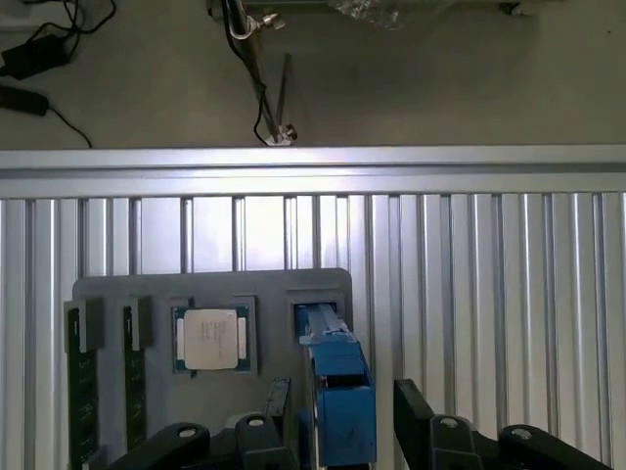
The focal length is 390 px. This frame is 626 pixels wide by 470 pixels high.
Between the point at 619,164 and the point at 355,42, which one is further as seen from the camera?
the point at 355,42

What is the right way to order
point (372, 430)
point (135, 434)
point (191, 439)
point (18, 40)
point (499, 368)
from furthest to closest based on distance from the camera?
point (18, 40) → point (499, 368) → point (135, 434) → point (372, 430) → point (191, 439)

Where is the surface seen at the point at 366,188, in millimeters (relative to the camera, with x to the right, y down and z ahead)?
(41, -39, 294)

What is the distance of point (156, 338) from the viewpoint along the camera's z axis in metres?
0.28

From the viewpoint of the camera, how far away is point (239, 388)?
277 millimetres

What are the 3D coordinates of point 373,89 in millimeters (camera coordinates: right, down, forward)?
(187, -462, 1182)

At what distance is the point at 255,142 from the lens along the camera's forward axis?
1164 millimetres

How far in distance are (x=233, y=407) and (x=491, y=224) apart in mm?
237

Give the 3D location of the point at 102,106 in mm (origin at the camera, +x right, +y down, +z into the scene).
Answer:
(-636, -403, 1154)

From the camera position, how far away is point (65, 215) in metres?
0.29

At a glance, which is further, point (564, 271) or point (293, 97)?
point (293, 97)

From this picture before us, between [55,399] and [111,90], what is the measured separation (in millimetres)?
1126

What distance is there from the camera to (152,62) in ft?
3.84

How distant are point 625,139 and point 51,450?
61.48 inches

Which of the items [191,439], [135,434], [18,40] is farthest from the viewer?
[18,40]

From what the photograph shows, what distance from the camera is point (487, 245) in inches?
11.60

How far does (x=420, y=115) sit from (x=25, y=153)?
109.5cm

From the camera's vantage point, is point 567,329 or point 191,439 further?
point 567,329

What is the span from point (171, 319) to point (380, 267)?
15.7 centimetres

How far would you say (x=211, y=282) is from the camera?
0.28 meters

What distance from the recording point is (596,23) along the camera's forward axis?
123.0 centimetres

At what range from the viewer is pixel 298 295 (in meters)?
0.27

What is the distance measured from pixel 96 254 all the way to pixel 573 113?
140.3 cm
